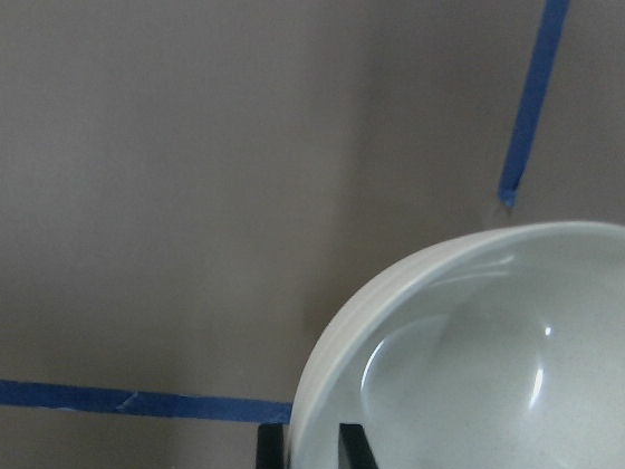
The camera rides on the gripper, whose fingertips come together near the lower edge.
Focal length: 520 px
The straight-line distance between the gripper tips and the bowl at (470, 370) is 3 in.
